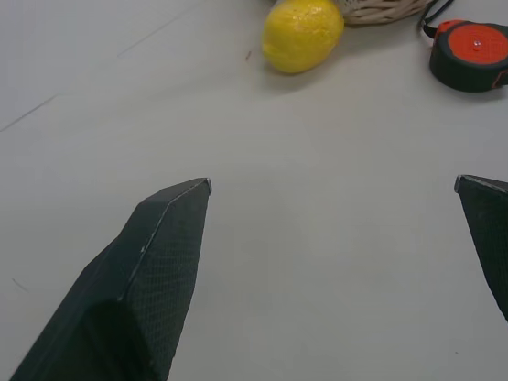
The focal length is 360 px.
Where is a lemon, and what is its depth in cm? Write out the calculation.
Pixel: (302, 30)
Edge pixels: (269, 63), (331, 1)
Size in pixels = √((331 − 269)² + (63 − 1)²) = 88 px
Actual size ≈ 6.8 cm
Distance = focal length × actual size / size in pixels = 360 × 6.8 / 88 = 27.8 cm
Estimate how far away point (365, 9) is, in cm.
30.2
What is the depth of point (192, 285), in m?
0.085
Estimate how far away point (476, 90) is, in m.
0.268
